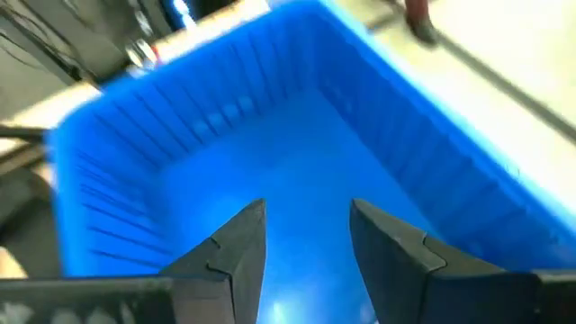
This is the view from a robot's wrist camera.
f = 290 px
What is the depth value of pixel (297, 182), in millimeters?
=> ~520 millimeters
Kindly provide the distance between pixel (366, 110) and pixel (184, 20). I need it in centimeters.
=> ~167.3 centimeters
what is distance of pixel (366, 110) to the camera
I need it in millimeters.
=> ~463 millimeters
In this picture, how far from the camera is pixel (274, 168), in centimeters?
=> ~53.9 centimeters
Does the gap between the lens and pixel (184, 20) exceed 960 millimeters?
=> yes
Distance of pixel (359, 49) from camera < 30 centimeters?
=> no
